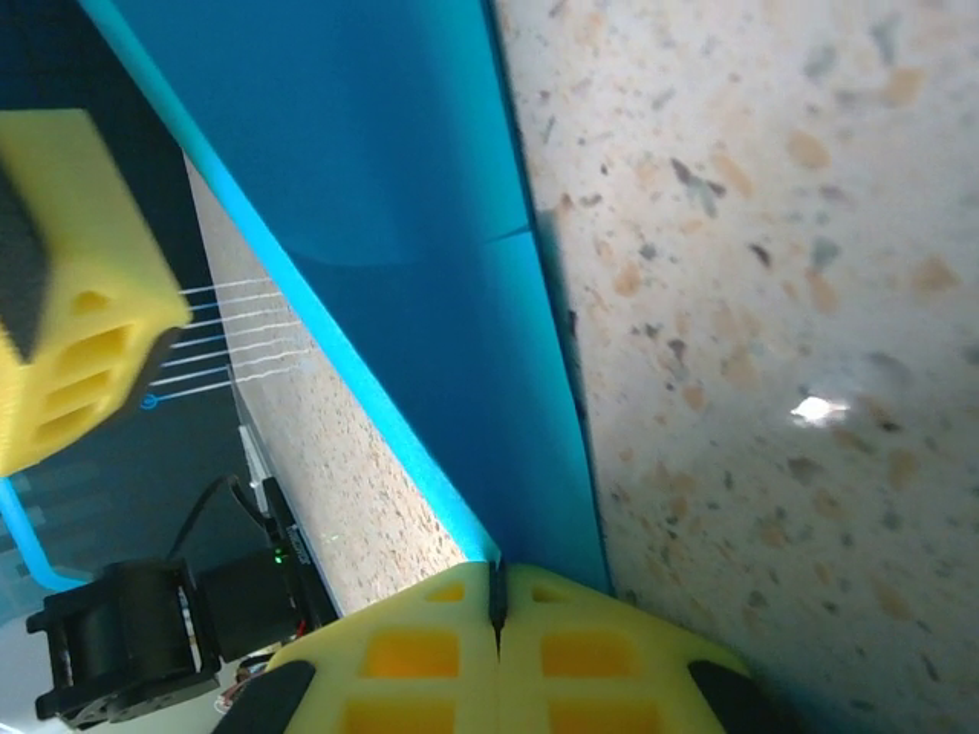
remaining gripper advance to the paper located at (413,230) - 1.3cm.
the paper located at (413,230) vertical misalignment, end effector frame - Up 5.4cm.
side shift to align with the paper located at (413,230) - Left 1.2cm.
